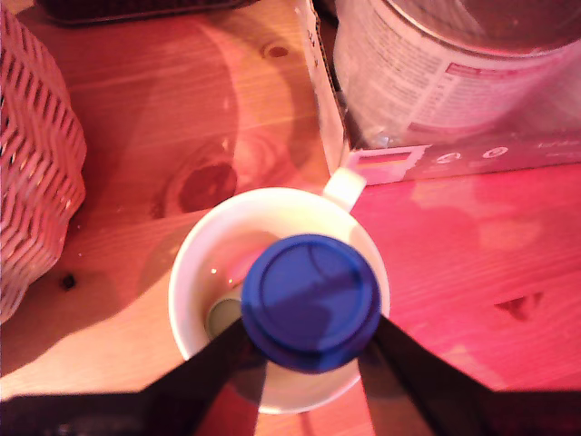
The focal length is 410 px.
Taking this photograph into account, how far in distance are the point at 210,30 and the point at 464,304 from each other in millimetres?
236

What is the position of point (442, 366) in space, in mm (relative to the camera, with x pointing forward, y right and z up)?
(85, 31, -30)

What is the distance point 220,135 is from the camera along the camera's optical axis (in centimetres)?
25.4

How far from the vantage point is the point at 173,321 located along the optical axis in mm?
148

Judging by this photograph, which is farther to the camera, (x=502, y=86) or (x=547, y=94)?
(x=547, y=94)

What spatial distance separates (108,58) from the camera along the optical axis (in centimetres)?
26.4

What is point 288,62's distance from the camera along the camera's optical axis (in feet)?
0.890

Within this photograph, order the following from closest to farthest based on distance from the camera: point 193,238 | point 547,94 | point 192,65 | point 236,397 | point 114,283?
point 236,397 → point 193,238 → point 547,94 → point 114,283 → point 192,65

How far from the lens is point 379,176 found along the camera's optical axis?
0.235 meters

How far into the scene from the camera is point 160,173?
0.245 m

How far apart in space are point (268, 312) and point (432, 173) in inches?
7.16

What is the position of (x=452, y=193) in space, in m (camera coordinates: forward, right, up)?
(0.253, 0.098, 0.017)

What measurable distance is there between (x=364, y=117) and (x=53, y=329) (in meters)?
0.196

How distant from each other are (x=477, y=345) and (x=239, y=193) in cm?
16.1

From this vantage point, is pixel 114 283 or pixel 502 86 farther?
pixel 114 283

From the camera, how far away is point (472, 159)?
0.747 ft

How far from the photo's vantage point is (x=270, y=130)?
0.844ft
